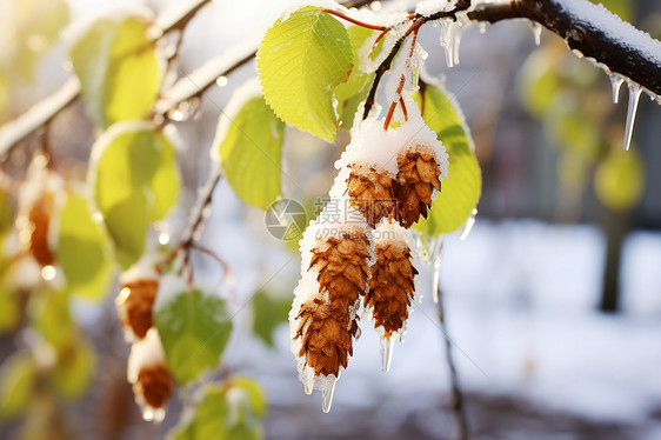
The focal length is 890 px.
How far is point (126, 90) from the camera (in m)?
0.332
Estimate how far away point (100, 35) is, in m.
0.329
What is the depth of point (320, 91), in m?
0.253
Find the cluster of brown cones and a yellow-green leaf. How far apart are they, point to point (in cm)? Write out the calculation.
Cluster of brown cones: at (141, 338), depth ≈ 32.2 cm
Yellow-green leaf: at (458, 167), depth ≈ 28.1 cm
Offset across the image ≈ 12.4 cm
Depth offset = 32.2 − 28.1 = 4.1 cm
Total distance = √(offset across the image² + depth offset²) = √(12.4² + 4.1²) = 13.1 cm
